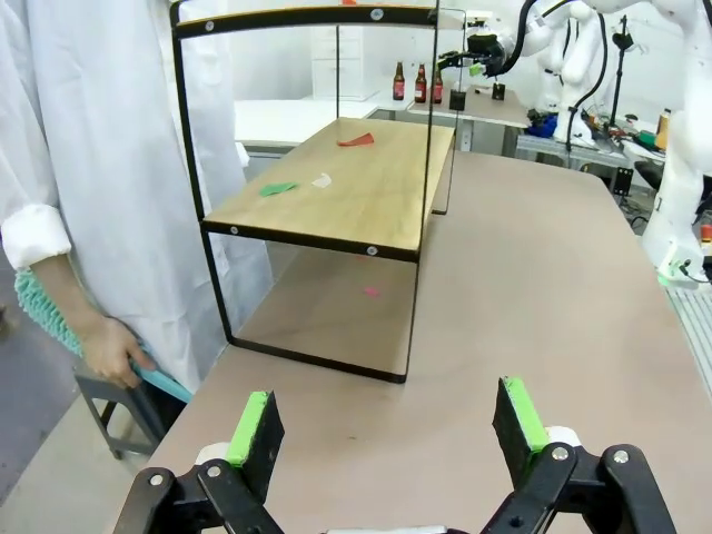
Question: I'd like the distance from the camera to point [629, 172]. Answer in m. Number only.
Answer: 1.70

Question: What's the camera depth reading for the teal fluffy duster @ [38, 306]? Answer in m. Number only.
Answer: 0.51

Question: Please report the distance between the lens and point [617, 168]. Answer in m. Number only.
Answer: 1.71

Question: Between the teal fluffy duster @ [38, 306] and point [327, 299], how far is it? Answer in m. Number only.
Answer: 0.49

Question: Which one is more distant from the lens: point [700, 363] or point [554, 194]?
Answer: point [554, 194]

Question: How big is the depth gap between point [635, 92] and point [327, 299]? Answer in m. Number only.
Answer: 2.32

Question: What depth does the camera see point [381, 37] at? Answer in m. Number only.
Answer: 1.97

